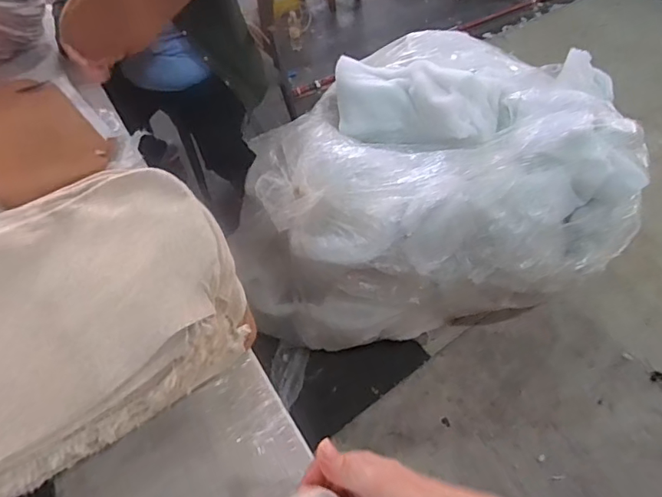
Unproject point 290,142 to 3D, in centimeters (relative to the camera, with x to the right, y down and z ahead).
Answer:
(-11.9, -32.9, 149.1)

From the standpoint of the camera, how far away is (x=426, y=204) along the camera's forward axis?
1.17 m

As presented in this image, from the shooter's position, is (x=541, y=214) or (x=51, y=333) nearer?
(x=51, y=333)

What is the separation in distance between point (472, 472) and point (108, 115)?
129.9 centimetres

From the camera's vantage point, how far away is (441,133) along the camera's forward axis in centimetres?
134.4

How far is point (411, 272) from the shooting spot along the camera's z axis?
1208 millimetres

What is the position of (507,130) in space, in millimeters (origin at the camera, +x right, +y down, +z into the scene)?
(508, -337, 1309)

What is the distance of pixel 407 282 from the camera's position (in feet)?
4.04

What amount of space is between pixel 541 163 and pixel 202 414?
0.98 m

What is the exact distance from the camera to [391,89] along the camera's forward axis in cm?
146.6

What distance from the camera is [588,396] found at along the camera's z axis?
1412mm

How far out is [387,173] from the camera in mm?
1204

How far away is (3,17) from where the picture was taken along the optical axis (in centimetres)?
122.0

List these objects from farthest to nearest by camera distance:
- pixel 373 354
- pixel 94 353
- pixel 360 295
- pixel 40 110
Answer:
1. pixel 373 354
2. pixel 360 295
3. pixel 40 110
4. pixel 94 353

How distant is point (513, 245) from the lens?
116.6 centimetres

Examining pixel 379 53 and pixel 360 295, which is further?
pixel 379 53

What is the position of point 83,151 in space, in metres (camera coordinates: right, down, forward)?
(-0.490, -0.199, 1.030)

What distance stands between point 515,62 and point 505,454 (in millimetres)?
1265

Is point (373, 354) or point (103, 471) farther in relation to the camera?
point (373, 354)

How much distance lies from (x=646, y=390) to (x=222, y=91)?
159.4 centimetres

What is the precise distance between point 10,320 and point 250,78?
1209 millimetres

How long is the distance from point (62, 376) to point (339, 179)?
758mm

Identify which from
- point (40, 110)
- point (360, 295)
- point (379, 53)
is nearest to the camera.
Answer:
point (40, 110)
